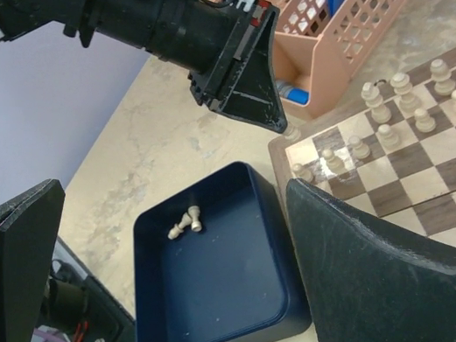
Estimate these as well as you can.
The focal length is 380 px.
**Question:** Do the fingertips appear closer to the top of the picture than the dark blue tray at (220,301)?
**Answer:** Yes.

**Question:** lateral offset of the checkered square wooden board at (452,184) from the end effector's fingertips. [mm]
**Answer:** Should be 236 mm right.

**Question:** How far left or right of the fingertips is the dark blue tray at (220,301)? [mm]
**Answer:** 51 mm right or so.

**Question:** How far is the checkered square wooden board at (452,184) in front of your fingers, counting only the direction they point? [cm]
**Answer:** 9.4 cm forward.

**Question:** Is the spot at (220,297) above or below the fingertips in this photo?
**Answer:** In the photo, the spot at (220,297) is below the fingertips.

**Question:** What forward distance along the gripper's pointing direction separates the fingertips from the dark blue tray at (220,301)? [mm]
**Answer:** 52 mm more.

